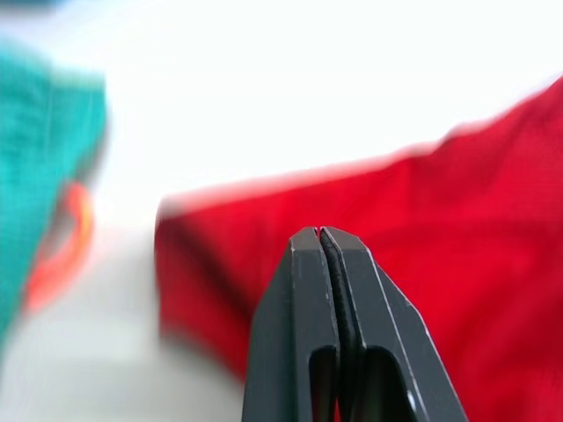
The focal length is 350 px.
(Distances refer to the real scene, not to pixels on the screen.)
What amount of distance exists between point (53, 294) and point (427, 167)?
155 millimetres

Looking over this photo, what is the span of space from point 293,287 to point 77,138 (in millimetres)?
150

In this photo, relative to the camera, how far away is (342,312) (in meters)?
0.06

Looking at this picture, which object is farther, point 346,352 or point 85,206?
point 85,206

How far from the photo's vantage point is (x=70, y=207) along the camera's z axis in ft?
0.47

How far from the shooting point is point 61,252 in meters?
0.13

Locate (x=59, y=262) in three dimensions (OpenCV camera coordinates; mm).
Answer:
(-85, 20, 132)

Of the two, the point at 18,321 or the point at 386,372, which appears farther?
the point at 18,321

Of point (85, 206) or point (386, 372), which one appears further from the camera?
point (85, 206)

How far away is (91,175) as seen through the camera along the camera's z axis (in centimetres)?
16.6

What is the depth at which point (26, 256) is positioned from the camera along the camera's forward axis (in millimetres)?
126

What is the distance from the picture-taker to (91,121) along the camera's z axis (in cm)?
17.4

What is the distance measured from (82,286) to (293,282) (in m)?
0.10

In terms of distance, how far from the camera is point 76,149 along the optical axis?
16.1 centimetres

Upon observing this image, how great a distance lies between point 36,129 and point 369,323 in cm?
17.5

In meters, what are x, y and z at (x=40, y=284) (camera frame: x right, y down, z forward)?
(-0.088, 0.028, 0.126)

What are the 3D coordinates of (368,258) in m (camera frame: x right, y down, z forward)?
(0.018, 0.010, 0.071)

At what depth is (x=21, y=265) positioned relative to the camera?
12.3 cm

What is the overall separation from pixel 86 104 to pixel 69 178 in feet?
0.17

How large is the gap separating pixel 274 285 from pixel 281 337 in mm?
12

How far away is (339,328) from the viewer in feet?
0.20
